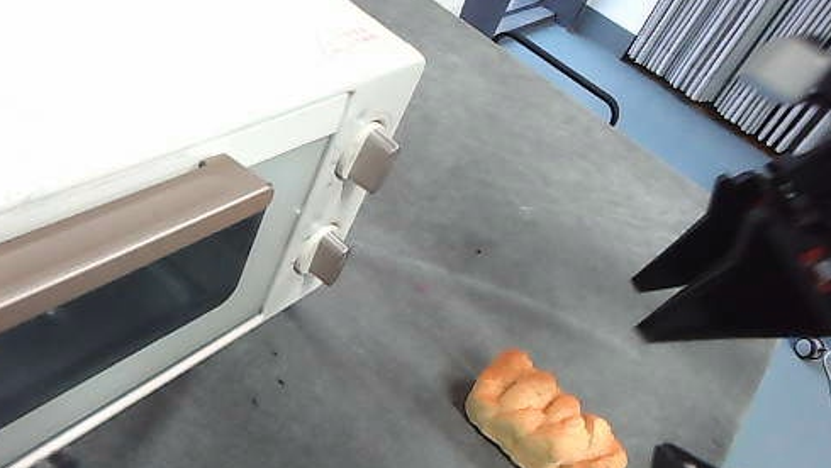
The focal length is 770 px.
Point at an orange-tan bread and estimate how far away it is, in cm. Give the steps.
Pixel: (562, 445)
Endpoints: (517, 463), (574, 396)
Span in the image = sqrt((574 - 517)^2 + (463 - 396)^2) = 88 px
Real span ≈ 5.8 cm
Distance = focal length * real span / span in the image = 770 * 5.8 / 88 = 50.8 cm
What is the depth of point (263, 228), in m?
0.394
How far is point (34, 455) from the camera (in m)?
0.362
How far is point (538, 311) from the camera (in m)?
0.632
